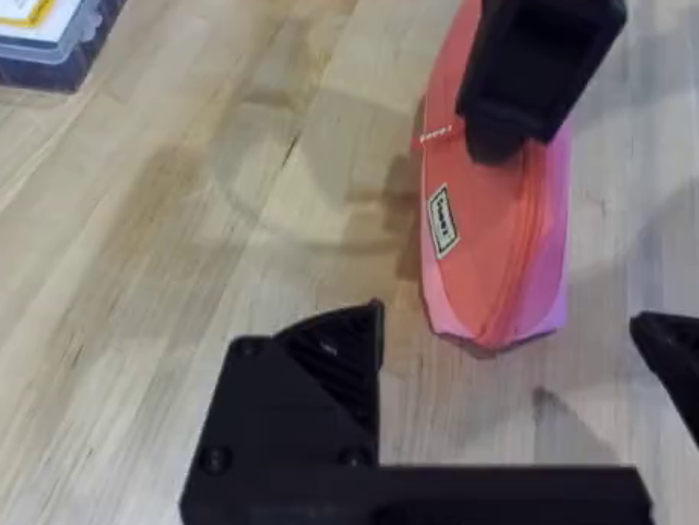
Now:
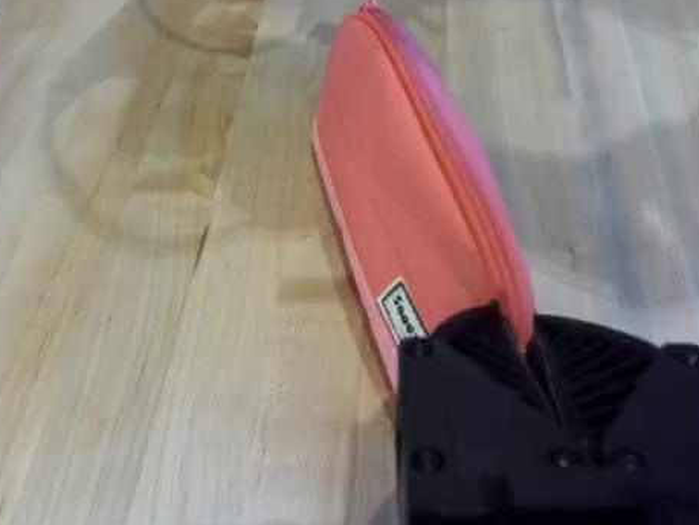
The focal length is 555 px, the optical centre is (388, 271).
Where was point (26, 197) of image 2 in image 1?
[160, 93]
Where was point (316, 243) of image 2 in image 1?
[382, 167]
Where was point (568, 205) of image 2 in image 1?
[607, 169]
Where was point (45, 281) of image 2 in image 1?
[166, 155]
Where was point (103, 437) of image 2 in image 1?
[195, 272]
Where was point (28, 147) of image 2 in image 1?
[166, 56]
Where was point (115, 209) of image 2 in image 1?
[227, 112]
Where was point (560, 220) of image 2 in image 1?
[598, 180]
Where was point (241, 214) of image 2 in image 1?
[326, 131]
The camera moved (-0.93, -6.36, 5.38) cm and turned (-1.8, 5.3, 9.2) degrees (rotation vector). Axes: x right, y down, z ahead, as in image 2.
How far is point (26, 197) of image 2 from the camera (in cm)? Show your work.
In image 1: (160, 93)
Lens distortion: small
Without the rotation = (160, 93) rotated by (1.8, -5.3, -9.2) degrees = (66, 110)
Shift in y = 110 − 197 = -87 px
Pixels from centre = 110 − 271 = -161 px
Depth = (focal length × move down − pixels from centre × move ahead) ÷ shift = (555 × (-6.36) − (-161) × 5.38) ÷ (-87) = (-3529.8 − (-866.18)) ÷ (-87) = -2663.62 ÷ (-87) = 30.6 cm
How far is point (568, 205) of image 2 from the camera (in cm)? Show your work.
In image 1: (607, 169)
Lens distortion: small
Without the rotation = (607, 169) rotated by (1.8, -5.3, -9.2) degrees = (531, 125)
Shift in y = 125 − 205 = -80 px
Pixels from centre = 125 − 271 = -146 px
Depth = (focal length × move down − pixels from centre × move ahead) ÷ shift = (555 × (-6.36) − (-146) × 5.38) ÷ (-80) = (-3529.8 − (-785.48)) ÷ (-80) = -2744.32 ÷ (-80) = 34.3 cm
